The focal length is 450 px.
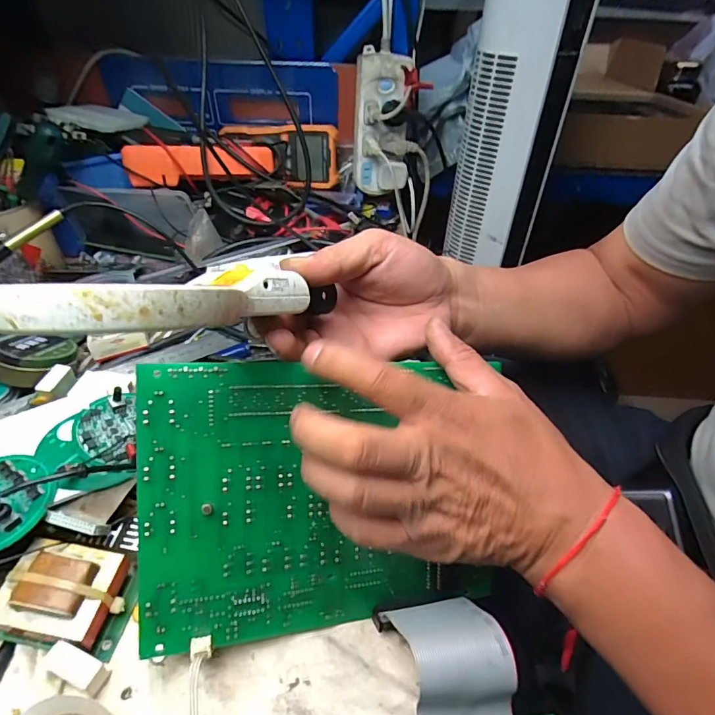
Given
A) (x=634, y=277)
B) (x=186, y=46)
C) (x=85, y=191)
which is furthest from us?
(x=186, y=46)

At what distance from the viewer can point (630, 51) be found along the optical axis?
3.450 feet

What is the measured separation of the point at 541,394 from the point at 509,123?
0.406 m

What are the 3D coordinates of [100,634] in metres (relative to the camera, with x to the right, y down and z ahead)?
(-0.156, 0.168, 0.272)

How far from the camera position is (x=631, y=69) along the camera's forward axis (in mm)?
1069

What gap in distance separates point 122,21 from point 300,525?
0.656m

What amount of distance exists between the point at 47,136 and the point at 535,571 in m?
0.570

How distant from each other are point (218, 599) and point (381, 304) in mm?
202

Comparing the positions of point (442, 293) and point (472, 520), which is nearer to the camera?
point (472, 520)

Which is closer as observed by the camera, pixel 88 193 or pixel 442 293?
pixel 442 293

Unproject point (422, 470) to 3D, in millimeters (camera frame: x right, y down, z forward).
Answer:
(31, 53, 212)

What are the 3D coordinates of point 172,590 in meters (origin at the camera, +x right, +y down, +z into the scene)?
(-0.100, 0.126, 0.243)

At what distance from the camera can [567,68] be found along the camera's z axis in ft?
1.853

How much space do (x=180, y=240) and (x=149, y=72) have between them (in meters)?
0.264

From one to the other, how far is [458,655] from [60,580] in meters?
0.225

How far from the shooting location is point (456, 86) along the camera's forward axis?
2.464ft

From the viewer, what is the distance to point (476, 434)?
21.8cm

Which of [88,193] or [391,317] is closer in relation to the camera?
[391,317]

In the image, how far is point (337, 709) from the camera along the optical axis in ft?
0.802

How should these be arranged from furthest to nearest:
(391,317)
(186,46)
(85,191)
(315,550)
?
(186,46), (85,191), (391,317), (315,550)

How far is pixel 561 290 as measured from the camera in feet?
1.228

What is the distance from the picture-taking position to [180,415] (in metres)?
0.239

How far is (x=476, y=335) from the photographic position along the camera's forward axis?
1.094 ft
